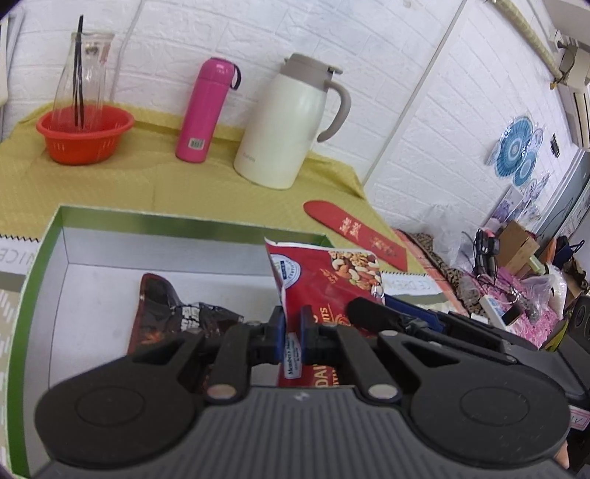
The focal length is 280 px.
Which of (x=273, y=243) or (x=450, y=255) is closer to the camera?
(x=273, y=243)

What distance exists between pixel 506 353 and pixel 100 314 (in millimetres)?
310

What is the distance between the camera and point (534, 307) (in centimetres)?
90.0

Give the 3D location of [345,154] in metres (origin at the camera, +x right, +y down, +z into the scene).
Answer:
(0.105, -0.233, 0.670)

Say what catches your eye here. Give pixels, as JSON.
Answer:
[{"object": "open green cardboard box", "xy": [37, 280]}]

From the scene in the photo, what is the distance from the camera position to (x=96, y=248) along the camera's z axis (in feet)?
0.65

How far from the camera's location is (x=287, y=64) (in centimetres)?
41.7

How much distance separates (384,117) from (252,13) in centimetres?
41.0

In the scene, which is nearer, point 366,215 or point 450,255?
point 366,215

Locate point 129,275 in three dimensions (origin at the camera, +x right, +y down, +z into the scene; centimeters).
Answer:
(-16.7, 2.9, 22.5)

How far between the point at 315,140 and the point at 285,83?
8.17 inches

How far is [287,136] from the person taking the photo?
46.6 cm

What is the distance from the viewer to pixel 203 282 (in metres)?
0.27

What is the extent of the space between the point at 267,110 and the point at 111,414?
0.49 metres

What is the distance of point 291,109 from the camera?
44.0 cm

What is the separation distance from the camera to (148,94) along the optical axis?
41.0 centimetres

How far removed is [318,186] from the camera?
62.6 cm

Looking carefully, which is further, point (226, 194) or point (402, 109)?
point (402, 109)
